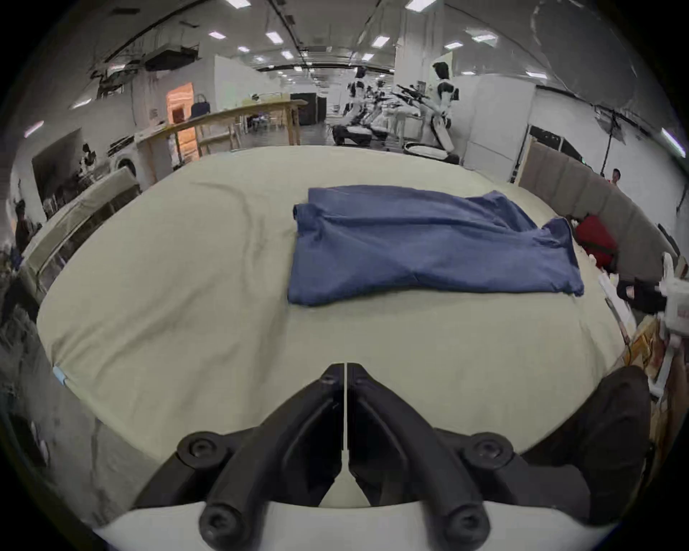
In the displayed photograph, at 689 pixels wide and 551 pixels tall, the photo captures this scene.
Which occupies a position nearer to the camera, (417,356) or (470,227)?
(417,356)

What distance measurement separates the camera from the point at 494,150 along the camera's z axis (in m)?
2.005

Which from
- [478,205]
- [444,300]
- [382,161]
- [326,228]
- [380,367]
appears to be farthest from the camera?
[382,161]

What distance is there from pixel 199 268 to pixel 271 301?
131 mm

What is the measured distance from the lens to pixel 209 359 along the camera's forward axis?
15.7cm

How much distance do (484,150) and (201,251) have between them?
3.487 metres

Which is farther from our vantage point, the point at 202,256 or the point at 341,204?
the point at 341,204

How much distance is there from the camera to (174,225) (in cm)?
31.5

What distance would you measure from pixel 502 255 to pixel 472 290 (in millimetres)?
132

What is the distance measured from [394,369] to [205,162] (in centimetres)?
110.2

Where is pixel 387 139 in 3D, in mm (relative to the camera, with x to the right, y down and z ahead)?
(968, -3152, 3958)

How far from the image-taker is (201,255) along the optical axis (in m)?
0.253

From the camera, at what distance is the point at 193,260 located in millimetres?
245

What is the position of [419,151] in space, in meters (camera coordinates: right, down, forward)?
(0.899, -1.502, 2.058)

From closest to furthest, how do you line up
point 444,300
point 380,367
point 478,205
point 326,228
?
point 380,367 → point 444,300 → point 326,228 → point 478,205

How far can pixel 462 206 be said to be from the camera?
0.418 metres

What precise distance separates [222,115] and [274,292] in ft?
6.144

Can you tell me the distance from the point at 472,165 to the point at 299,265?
3.526 meters

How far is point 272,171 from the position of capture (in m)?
0.541

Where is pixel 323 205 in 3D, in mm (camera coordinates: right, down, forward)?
(-36, -120, 332)

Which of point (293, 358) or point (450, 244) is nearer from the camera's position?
point (293, 358)

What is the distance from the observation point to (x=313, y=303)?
0.209 m

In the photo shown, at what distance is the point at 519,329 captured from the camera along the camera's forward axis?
196 mm
